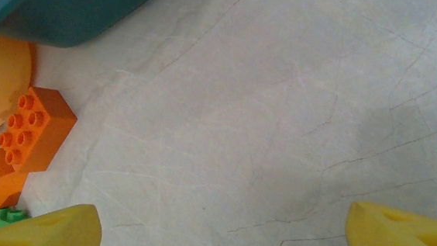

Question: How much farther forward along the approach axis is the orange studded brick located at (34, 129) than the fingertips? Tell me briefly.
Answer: 9.2 centimeters more.

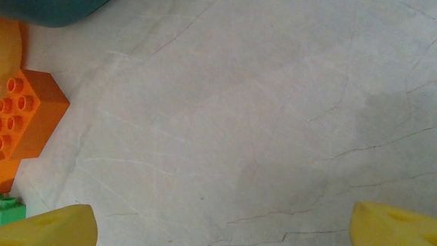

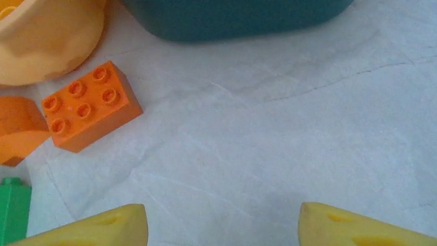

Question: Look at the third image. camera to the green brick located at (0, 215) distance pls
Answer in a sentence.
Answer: It's about 16.1 centimeters away.

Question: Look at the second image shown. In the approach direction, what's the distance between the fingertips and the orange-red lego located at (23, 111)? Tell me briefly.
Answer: 8.9 centimeters along the approach axis.

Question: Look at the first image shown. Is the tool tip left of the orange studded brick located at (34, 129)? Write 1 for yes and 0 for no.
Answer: 0

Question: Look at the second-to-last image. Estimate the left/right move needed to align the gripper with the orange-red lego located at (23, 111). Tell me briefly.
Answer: Approximately 11.6 centimeters left.

